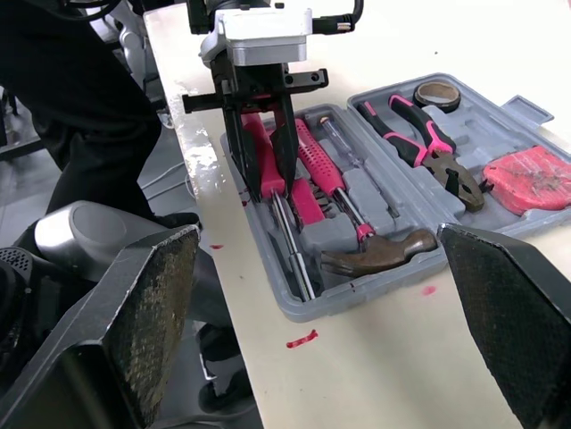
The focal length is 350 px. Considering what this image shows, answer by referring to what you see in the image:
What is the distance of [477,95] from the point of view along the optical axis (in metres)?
0.33

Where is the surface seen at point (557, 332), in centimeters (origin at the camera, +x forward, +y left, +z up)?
(6.0, -4.7, -2.0)

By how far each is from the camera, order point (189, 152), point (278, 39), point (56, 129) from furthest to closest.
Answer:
1. point (56, 129)
2. point (189, 152)
3. point (278, 39)

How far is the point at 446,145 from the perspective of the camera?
0.28m

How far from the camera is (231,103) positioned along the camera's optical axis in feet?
0.81

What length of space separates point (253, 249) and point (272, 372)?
0.290 feet

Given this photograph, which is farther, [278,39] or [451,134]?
[451,134]

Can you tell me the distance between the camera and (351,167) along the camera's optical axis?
0.29 metres

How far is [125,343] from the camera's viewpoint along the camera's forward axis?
0.06 meters

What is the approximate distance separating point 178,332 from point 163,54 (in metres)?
0.55

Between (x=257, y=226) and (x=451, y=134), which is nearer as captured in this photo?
(x=257, y=226)

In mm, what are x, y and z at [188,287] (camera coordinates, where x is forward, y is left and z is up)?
(93, 26, -19)

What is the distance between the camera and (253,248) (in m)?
0.26

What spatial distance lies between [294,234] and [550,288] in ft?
0.63

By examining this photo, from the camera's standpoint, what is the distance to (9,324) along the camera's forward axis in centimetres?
25.2

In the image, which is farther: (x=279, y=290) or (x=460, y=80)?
(x=460, y=80)

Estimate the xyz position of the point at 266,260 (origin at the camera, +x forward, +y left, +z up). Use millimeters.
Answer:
(231, 14, -30)

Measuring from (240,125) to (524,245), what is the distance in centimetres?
21.1

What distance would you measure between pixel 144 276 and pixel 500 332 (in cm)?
7.5

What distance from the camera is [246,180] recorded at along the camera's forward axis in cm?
26.0

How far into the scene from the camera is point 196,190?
311 mm

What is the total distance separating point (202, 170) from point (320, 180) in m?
0.12

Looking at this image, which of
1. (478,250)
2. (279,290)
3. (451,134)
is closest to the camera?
(478,250)
